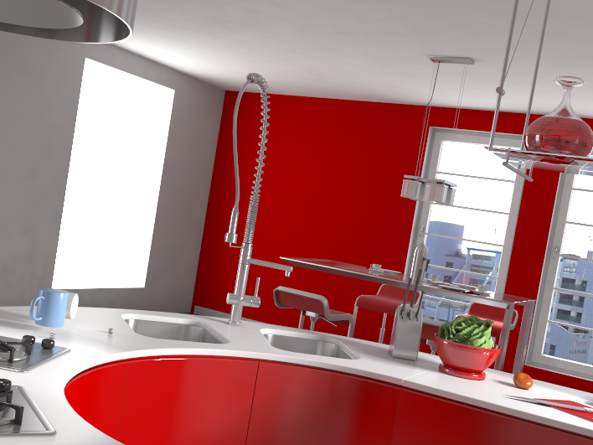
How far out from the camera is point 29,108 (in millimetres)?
6210

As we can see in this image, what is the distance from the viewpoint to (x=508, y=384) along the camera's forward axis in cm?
250

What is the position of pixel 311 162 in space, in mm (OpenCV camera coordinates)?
(166, -637, 8020)

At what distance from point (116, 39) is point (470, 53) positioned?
12.6 feet

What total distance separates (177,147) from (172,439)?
19.8 feet

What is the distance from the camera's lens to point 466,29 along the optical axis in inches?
180

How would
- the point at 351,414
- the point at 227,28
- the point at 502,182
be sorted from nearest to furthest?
the point at 351,414 < the point at 227,28 < the point at 502,182

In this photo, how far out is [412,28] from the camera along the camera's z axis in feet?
15.6

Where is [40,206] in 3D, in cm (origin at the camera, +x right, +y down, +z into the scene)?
(-223, -14, 645)

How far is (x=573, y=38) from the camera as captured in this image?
14.4ft

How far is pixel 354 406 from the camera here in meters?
2.33

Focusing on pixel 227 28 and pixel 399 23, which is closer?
pixel 399 23

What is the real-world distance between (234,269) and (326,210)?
4.26 feet

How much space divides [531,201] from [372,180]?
5.27 ft

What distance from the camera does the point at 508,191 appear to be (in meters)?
7.14

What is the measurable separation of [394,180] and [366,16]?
121 inches

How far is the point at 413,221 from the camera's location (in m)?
7.44

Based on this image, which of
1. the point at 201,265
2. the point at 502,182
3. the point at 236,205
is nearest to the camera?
the point at 236,205

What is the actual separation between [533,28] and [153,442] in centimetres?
331

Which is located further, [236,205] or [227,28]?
[227,28]

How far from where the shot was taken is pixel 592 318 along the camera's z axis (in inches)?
264

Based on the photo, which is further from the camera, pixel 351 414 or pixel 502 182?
pixel 502 182

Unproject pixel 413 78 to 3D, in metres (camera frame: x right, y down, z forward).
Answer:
(0.97, -1.20, 6.25)
